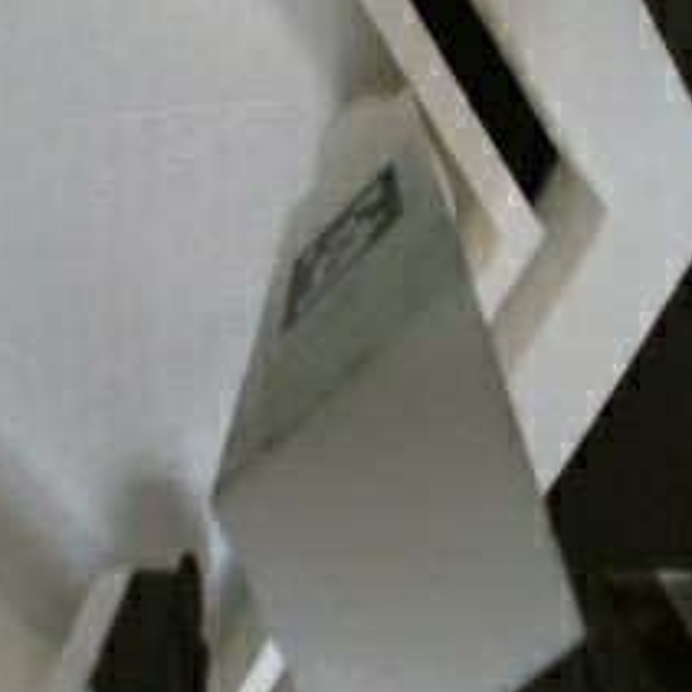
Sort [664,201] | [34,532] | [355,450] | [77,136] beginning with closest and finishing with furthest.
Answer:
[355,450]
[664,201]
[77,136]
[34,532]

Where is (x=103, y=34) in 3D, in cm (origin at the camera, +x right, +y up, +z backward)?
(-6.1, 4.4, -13.2)

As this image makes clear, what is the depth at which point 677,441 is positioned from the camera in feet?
0.517

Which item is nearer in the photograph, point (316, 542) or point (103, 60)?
point (316, 542)

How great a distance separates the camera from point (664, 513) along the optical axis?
0.163 m

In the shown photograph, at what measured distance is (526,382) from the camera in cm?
12.8

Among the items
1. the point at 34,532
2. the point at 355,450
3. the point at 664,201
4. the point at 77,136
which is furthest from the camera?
the point at 34,532

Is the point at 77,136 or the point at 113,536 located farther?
the point at 113,536

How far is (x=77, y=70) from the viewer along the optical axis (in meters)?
0.134

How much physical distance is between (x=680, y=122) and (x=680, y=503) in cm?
8.2

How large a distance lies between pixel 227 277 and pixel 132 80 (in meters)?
0.037

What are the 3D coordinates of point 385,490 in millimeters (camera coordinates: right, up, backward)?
(5, -10, -63)

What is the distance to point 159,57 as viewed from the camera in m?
0.133

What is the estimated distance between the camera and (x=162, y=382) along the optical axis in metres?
0.154

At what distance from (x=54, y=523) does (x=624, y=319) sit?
0.546 ft

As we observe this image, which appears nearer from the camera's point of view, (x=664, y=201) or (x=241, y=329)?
(x=664, y=201)

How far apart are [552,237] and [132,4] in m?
0.109

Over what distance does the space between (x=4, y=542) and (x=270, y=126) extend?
0.114 m

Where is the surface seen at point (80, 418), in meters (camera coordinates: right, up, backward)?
(-0.079, -0.012, -0.157)

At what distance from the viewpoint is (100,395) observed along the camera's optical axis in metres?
0.155

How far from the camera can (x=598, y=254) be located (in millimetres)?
119

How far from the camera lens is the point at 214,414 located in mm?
156
